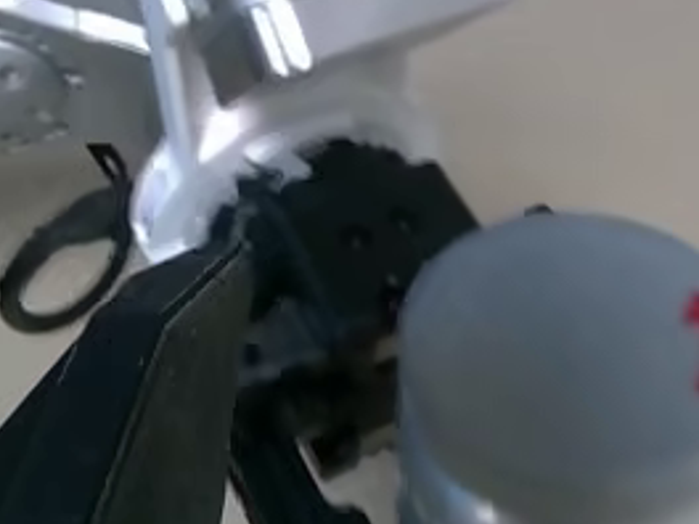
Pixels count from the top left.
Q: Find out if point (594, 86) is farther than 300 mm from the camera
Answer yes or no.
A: Yes.
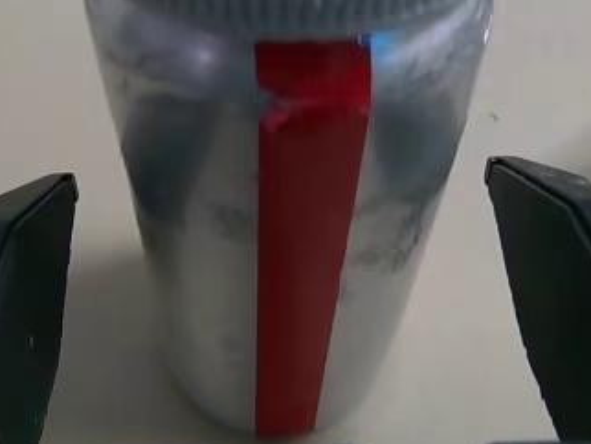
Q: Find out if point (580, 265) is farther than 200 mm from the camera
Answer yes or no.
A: No.
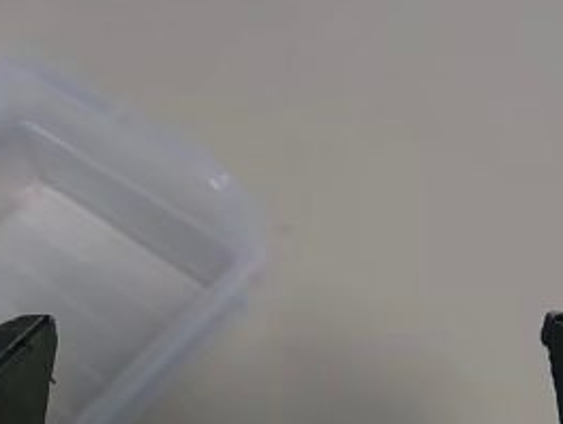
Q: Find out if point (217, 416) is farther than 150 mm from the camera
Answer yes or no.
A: Yes.
